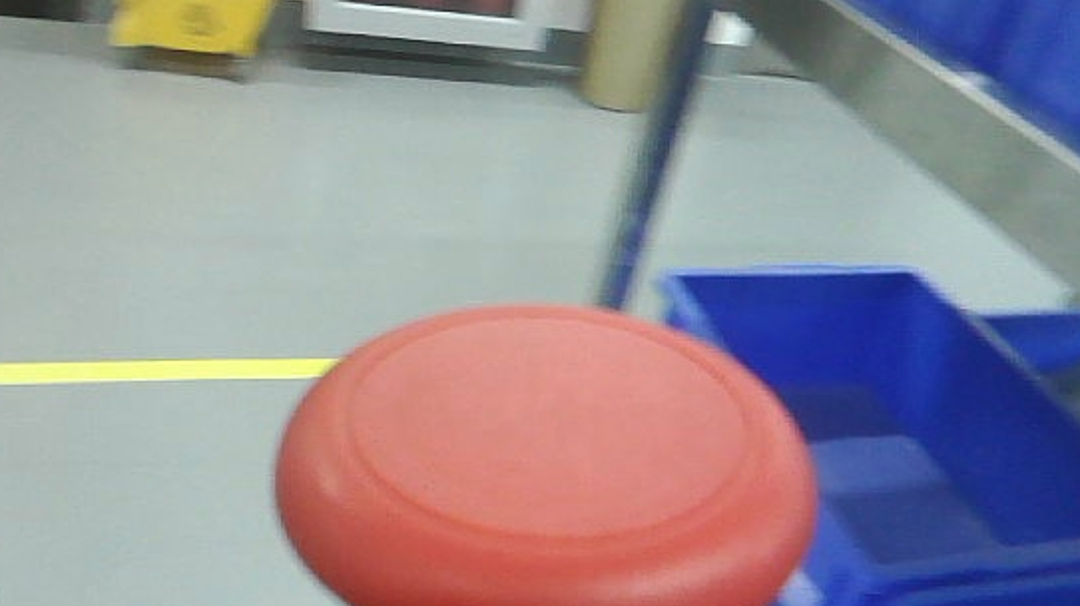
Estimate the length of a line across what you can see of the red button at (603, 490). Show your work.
True span ≈ 4.7 cm
Edge pixels: (277, 490), (813, 490)
Span in pixels = 813 - 277 = 536 px
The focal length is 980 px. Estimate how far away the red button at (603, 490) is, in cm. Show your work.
Depth = focal length * true span / span in pixels = 980 * 4.7 / 536 = 8.6 cm
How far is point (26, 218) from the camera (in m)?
2.08
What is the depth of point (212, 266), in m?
2.05
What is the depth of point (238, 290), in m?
2.00
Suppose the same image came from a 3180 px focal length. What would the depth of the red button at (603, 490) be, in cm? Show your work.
Depth = focal length * true span / span in pixels = 3180 * 4.7 / 536 = 27.9 cm
